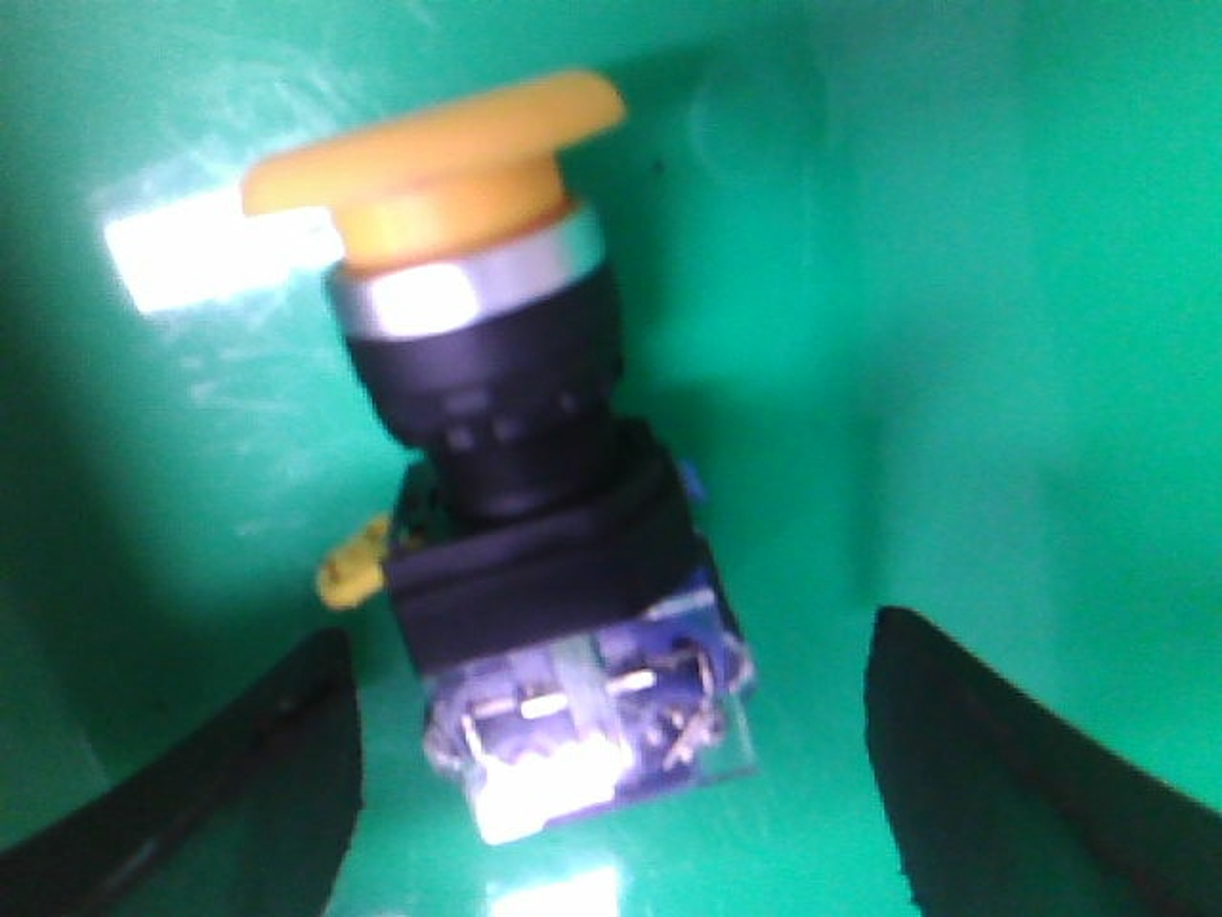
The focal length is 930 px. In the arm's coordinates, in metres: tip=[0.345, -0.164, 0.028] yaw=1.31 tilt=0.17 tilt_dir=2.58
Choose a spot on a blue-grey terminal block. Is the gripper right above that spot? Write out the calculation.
Blue-grey terminal block: pixel (594, 736)
Going straight down, the gripper lands at: (623, 692)
Error right in the image ≈ -0.004 m
Error up in the image ≈ 0.000 m
Image right, in the arm's axes = (cos(yaw), sin(yaw)) = (cos(1.31), sin(1.31)) = (0.258, 0.966)
Image up, in the arm's axes = (-sin(yaw), cos(yaw)) = (-0.966, 0.258)
Move = error right * image right + error up * image up = -0.004 * (0.258, 0.966) + 0.000 * (-0.966, 0.258) = (-0.001, -0.004) m
New position = tip + move = (0.345, -0.164) + (-0.001, -0.004) = (0.344, -0.168) m
Length of the move = sqrt((-0.001)^2 + (-0.004)^2) = 0.004 m
Lined up (within 0.02 m)? 0.004 < 0.02, so yes
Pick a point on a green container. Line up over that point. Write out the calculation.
Green container: pixel (995, 306)
Going straight down, the gripper lands at: (623, 692)
Error right in the image ≈ 0.054 m
Error up in the image ≈ 0.045 m
Image right, in the arm's axes = (cos(yaw), sin(yaw)) = (cos(1.31), sin(1.31)) = (0.258, 0.966)
Image up, in the arm's axes = (-sin(yaw), cos(yaw)) = (-0.966, 0.258)
Move = error right * image right + error up * image up = 0.054 * (0.258, 0.966) + 0.045 * (-0.966, 0.258) = (-0.030, 0.064) m
New position = tip + move = (0.345, -0.164) + (-0.030, 0.064) = (0.315, -0.100) m
Length of the move = sqrt((-0.030)^2 + 0.064^2) = 0.071 m
Lined up before moving (within 0.02 m)? 0.071 >= 0.02, so no
